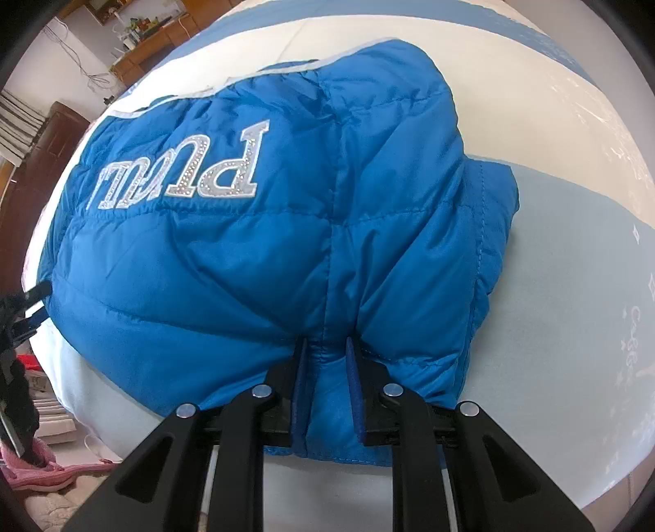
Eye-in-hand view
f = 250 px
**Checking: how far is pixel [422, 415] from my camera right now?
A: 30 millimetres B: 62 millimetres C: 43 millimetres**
B

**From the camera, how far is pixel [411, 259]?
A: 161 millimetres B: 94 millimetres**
B

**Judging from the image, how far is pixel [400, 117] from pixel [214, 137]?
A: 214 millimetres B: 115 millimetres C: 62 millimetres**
B

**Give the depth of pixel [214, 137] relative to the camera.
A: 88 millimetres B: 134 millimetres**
B

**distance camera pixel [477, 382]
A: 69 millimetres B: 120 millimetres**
B

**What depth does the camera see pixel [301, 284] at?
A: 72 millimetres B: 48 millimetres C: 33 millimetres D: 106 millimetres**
D

